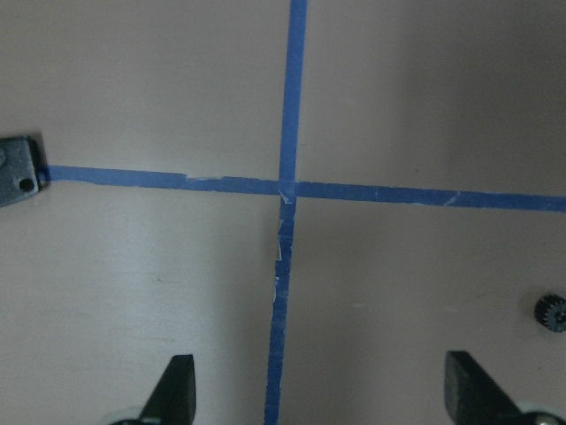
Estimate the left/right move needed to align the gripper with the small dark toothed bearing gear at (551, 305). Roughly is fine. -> 16cm right
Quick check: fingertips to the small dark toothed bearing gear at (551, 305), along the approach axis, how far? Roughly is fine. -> about 10cm
